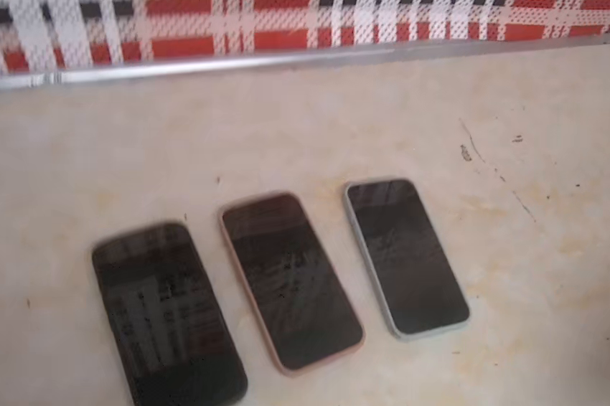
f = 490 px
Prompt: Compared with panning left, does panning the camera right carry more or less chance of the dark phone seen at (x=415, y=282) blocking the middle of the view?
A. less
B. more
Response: B

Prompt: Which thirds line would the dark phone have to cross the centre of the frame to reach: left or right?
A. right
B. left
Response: B

